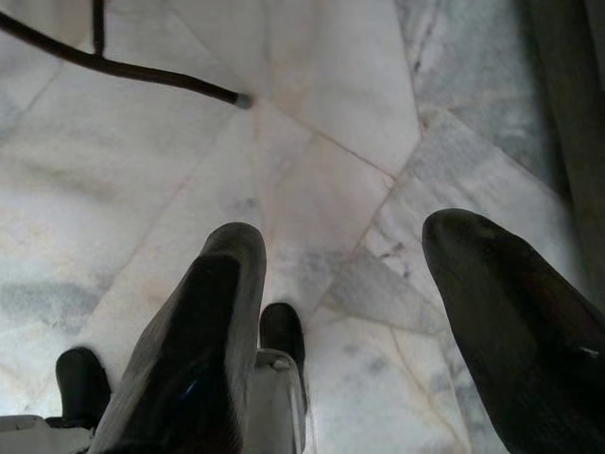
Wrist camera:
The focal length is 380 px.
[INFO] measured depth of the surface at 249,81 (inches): 27.0
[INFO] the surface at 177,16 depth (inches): 27.7
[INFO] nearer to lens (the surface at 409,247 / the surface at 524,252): surface at 524,252
